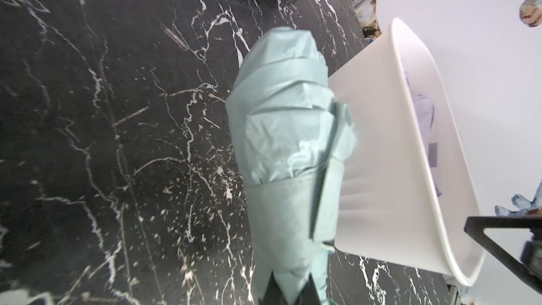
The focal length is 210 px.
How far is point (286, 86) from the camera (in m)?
0.078
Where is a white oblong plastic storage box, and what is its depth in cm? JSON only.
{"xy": [399, 225], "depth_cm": 18.7}
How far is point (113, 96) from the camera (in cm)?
15.7
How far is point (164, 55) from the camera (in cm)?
18.7
